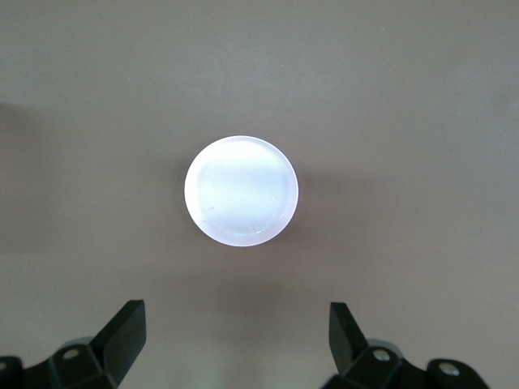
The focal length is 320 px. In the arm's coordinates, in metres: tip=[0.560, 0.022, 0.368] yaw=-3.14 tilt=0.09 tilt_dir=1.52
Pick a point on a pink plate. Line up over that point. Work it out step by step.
Pink plate: pixel (242, 190)
Where the gripper would land: (253, 186)
Gap right in the image ≈ -0.020 m
Gap up in the image ≈ -0.007 m
Image right, in the arm's axes = (cos(yaw), sin(yaw)) = (cos(-3.14), sin(-3.14)) = (-1.000, -0.002)
Image up, in the arm's axes = (-sin(yaw), cos(yaw)) = (0.002, -1.000)
Move = gap right · image right + gap up · image up = -0.020 · (-1.000, -0.002) + (-0.007) · (0.002, -1.000) = (0.020, 0.007) m
Goal = tip + move = (0.560, 0.022) + (0.020, 0.007) = (0.580, 0.029) m
Distance to move = √(0.020² + 0.007²) = 0.021 m
Lined up to begin with (within 0.02 m)? 0.021 ≥ 0.02, so no
